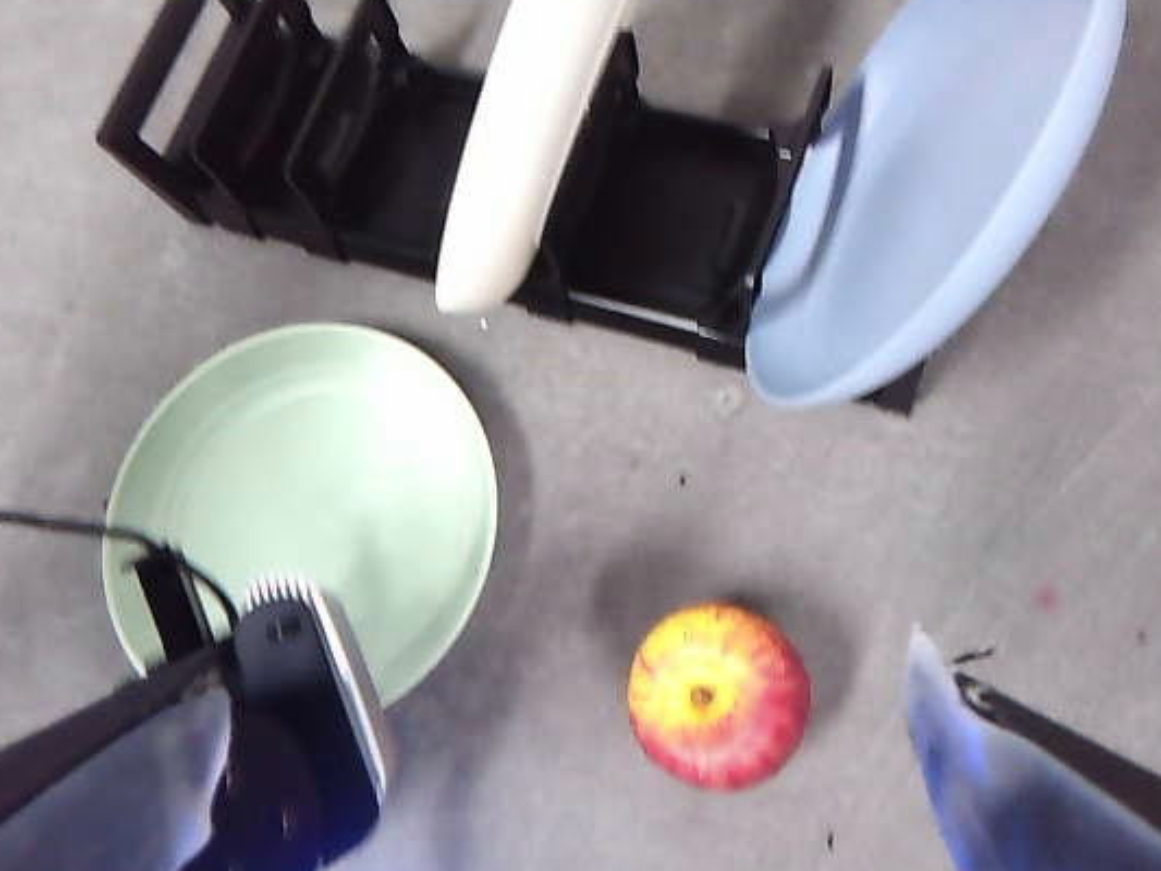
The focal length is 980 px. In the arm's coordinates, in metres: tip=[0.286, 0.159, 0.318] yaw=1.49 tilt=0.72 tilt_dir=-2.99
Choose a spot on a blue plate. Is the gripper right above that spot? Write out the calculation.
Blue plate: at (955, 177)
Where the gripper would land: (713, 775)
Offset right in the picture ≈ 0.099 m
Offset up in the picture ≈ 0.199 m
Picture right, in the arm's axes = (cos(yaw), sin(yaw)) = (cos(1.49), sin(1.49)) = (0.081, 0.997)
Picture up, in the arm's axes = (-sin(yaw), cos(yaw)) = (-0.997, 0.081)
Move = offset right * picture right + offset up * picture up = 0.099 * (0.081, 0.997) + 0.199 * (-0.997, 0.081) = (-0.190, 0.115) m
New position = tip + move = (0.286, 0.159) + (-0.190, 0.115) = (0.096, 0.274) m
Distance to move = sqrt((-0.190)^2 + 0.115^2) = 0.222 m
Lined up (within 0.02 m)? 0.222 >= 0.02, so no
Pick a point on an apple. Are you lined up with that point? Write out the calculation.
Apple: at (722, 695)
Where the gripper would land: (713, 775)
Offset right in the picture ≈ 0.008 m
Offset up in the picture ≈ 0.026 m
Picture right, in the arm's axes = (cos(yaw), sin(yaw)) = (cos(1.49), sin(1.49)) = (0.081, 0.997)
Picture up, in the arm's axes = (-sin(yaw), cos(yaw)) = (-0.997, 0.081)
Move = offset right * picture right + offset up * picture up = 0.008 * (0.081, 0.997) + 0.026 * (-0.997, 0.081) = (-0.025, 0.010) m
New position = tip + move = (0.286, 0.159) + (-0.025, 0.010) = (0.261, 0.169) m
Distance to move = sqrt((-0.025)^2 + 0.010^2) = 0.027 m
Lined up (within 0.02 m)? 0.027 >= 0.02, so no
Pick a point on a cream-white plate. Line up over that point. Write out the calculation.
Cream-white plate: at (528, 120)
Where the gripper would land: (713, 775)
Offset right in the picture ≈ -0.041 m
Offset up in the picture ≈ 0.195 m
Picture right, in the arm's axes = (cos(yaw), sin(yaw)) = (cos(1.49), sin(1.49)) = (0.081, 0.997)
Picture up, in the arm's axes = (-sin(yaw), cos(yaw)) = (-0.997, 0.081)
Move = offset right * picture right + offset up * picture up = -0.041 * (0.081, 0.997) + 0.195 * (-0.997, 0.081) = (-0.198, -0.025) m
New position = tip + move = (0.286, 0.159) + (-0.198, -0.025) = (0.088, 0.134) m
Distance to move = sqrt((-0.198)^2 + (-0.025)^2) = 0.200 m
Lined up before moving (within 0.02 m)? 0.200 >= 0.02, so no
